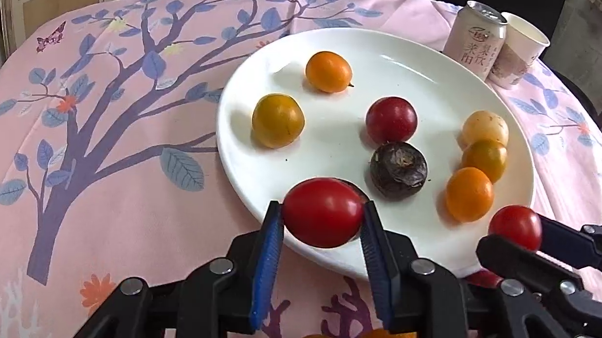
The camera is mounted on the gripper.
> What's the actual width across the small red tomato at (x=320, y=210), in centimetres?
~3.1cm
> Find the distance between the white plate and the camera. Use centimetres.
~30.2cm
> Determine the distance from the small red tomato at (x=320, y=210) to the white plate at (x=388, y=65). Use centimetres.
~23.1cm
